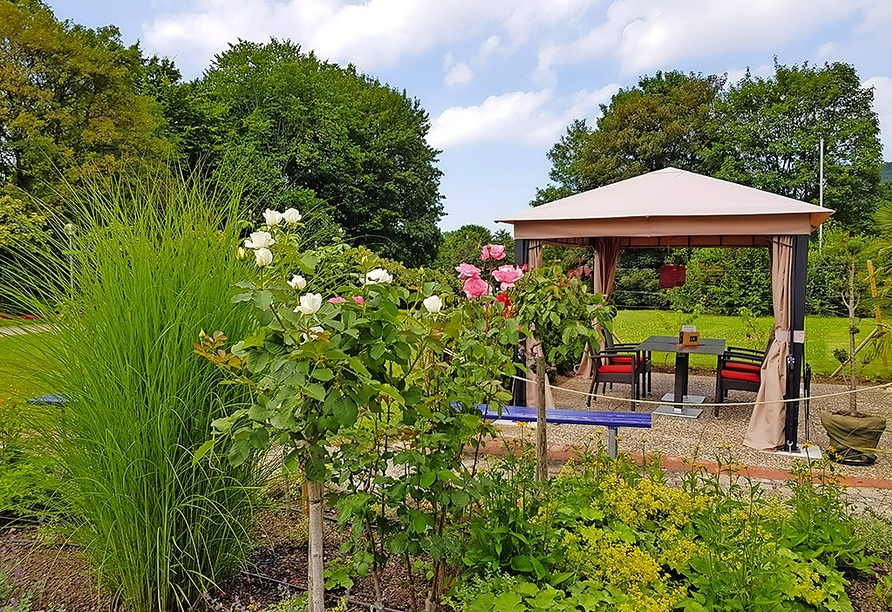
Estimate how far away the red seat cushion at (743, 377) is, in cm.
557.4
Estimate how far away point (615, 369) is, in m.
5.85
